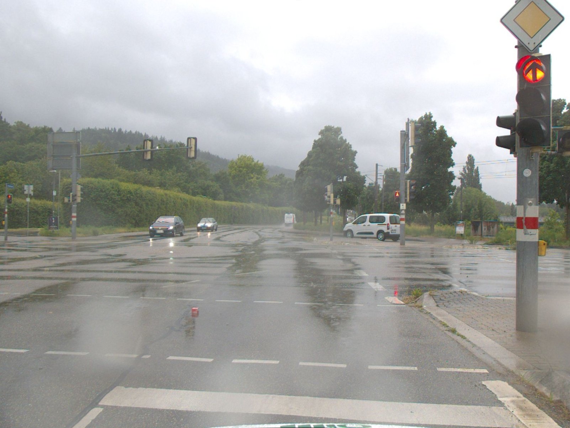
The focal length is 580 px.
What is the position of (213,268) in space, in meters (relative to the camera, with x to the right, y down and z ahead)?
(-1.99, 1.46, 16.17)

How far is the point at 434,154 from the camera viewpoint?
1742 inches

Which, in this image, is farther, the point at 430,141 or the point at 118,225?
the point at 118,225

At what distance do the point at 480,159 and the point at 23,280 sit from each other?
10139 mm

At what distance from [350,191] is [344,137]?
503cm

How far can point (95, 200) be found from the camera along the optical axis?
48.5 m

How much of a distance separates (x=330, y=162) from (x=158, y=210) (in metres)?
19.3

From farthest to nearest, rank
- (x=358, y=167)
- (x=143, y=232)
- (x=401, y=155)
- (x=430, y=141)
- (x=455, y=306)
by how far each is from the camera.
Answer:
(x=358, y=167)
(x=143, y=232)
(x=430, y=141)
(x=401, y=155)
(x=455, y=306)

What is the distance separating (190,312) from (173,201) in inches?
2290

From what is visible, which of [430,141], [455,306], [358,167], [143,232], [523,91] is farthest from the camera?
[358,167]

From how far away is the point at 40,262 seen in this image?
17988mm

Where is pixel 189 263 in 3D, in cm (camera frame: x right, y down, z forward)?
(-290, 144, 1759)

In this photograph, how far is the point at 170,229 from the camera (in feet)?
137

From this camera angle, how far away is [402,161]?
104 feet

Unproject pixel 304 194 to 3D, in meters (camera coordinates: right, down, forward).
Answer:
(2.10, -2.07, 63.86)

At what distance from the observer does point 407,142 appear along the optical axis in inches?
1302

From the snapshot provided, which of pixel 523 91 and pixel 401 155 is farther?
pixel 401 155

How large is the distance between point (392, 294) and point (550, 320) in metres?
3.36

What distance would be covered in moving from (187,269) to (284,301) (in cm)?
614

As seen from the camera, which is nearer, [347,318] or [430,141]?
[347,318]

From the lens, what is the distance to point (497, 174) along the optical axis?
775 cm

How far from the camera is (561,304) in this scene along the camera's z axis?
32.5 ft

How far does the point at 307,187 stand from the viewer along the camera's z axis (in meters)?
53.4
